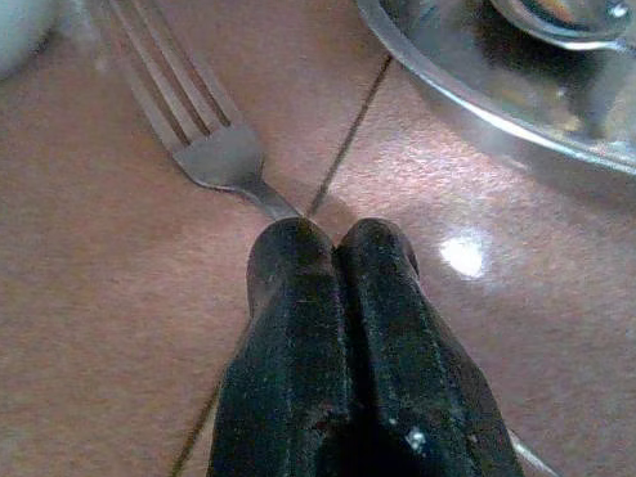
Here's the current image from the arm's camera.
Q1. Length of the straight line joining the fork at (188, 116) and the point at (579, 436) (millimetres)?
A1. About 116 mm.

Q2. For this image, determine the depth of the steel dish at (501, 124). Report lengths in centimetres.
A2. Approximately 9.8 cm.

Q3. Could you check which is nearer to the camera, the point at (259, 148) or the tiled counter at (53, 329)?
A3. Going with the tiled counter at (53, 329).

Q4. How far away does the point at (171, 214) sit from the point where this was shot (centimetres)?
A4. About 12.2 cm from the camera.

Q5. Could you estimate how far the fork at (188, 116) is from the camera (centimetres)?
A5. 14.1 cm from the camera.

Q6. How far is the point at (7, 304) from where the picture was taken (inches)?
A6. Depth: 4.3 in.

